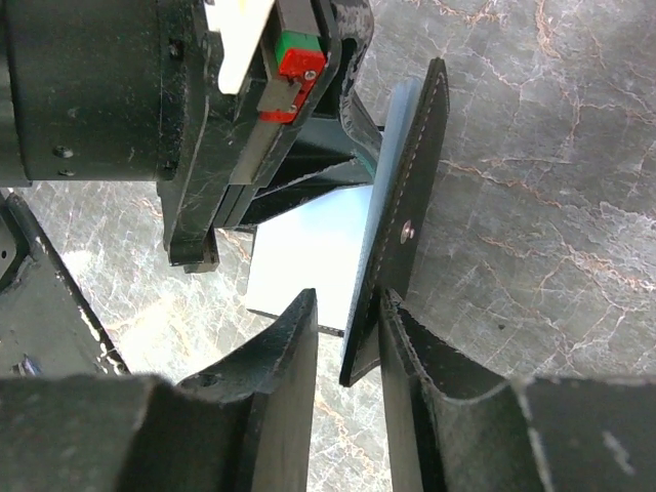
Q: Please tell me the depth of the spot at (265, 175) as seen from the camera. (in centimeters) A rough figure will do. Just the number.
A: 12
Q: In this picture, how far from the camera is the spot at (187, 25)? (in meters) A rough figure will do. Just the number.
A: 0.09
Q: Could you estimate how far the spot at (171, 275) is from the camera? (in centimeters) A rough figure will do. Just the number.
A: 27
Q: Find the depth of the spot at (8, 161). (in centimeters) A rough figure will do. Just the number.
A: 10
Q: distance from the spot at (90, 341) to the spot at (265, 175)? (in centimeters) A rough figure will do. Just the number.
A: 24
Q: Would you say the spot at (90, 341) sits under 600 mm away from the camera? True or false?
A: true
